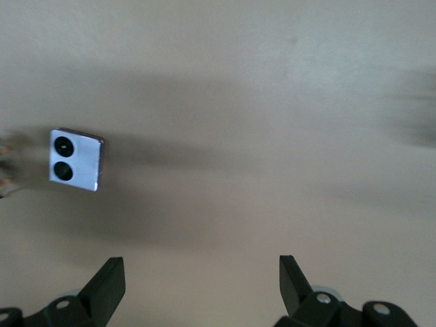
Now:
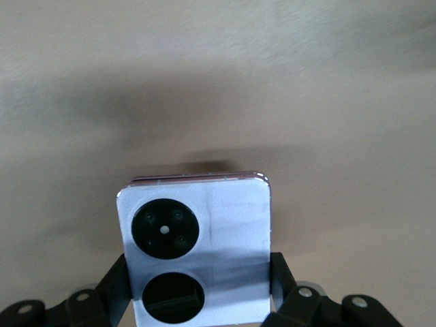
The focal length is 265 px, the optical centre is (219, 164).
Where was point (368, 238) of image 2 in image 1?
[363, 210]
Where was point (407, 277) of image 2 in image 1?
[373, 238]
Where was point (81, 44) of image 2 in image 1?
[286, 89]
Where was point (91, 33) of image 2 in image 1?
[292, 86]
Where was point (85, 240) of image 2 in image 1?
[242, 164]
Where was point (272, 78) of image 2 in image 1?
[350, 126]
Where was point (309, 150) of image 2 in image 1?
[353, 160]
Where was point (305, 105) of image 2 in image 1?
[358, 141]
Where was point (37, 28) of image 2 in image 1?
[274, 78]
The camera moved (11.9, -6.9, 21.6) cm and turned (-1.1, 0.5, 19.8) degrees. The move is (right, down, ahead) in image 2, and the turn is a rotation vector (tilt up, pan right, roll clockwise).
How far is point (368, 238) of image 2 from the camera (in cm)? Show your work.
Match in image 1: (363, 210)
Lens distortion: small
Corrected for the turn = (363, 210) rotated by (1.1, -0.5, -19.8) degrees = (366, 154)
Parallax in y = 154 - 238 = -84 px
Pixels from centre = 154 - 164 = -10 px
Depth = (focal length * move down - pixels from centre * move ahead) / parallax = (265 * (-6.9) - (-10) * 21.6) / (-84) = (-1828.5 - (-216)) / (-84) = -1612.5 / (-84) = 19.2 cm
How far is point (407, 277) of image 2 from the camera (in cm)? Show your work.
Match in image 1: (373, 238)
Lens distortion: small
Corrected for the turn = (373, 238) rotated by (1.1, -0.5, -19.8) degrees = (384, 177)
Parallax in y = 177 - 277 = -100 px
Pixels from centre = 177 - 164 = 13 px
Depth = (focal length * move down - pixels from centre * move ahead) / parallax = (265 * (-6.9) - 13 * 21.6) / (-100) = (-1828.5 - 280.8) / (-100) = -2109.3 / (-100) = 21.1 cm
